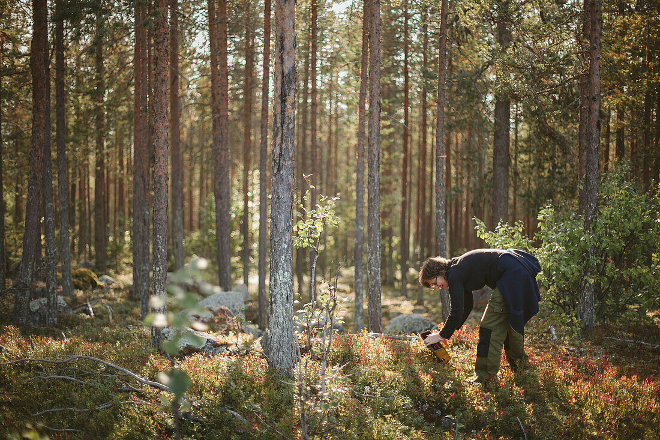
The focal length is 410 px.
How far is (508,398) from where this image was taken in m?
5.36

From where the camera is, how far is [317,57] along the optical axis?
19.6 m

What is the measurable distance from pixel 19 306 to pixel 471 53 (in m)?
15.7

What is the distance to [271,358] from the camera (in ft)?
20.5

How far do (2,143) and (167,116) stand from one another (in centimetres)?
938

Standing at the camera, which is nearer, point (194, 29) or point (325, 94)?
point (194, 29)

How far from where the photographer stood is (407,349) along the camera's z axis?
7133 millimetres

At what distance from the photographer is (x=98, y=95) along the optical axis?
51.5 feet

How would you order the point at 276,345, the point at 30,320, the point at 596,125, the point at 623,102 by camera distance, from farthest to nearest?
the point at 623,102 → the point at 30,320 → the point at 596,125 → the point at 276,345

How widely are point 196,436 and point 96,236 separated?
24385 millimetres

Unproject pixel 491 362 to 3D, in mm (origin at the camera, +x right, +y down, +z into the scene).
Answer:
(2155, 1902, 5539)

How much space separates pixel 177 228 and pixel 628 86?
18100mm

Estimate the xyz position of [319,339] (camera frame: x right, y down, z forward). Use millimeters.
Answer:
(-150, 1705, 5914)

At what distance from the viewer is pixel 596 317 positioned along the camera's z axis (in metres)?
9.38

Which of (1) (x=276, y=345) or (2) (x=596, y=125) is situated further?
(2) (x=596, y=125)

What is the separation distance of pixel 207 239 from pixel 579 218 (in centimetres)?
2172

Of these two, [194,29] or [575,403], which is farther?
[194,29]

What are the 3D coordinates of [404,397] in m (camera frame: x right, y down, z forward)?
(0.98, 2.33, 5.44)

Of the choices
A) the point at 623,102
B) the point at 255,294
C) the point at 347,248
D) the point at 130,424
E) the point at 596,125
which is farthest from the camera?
the point at 347,248

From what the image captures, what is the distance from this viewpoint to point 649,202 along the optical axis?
8.47 meters

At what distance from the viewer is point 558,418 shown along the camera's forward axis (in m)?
5.03

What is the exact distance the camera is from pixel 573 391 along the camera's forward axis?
5.54 metres

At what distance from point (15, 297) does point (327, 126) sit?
24876mm
